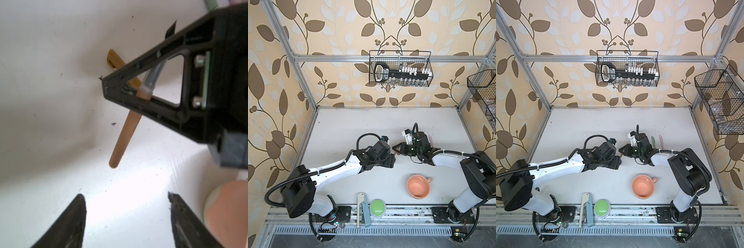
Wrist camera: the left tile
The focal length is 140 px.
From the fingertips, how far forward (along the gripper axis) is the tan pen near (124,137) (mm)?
It's 44 mm.

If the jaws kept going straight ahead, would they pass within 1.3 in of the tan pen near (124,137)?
yes

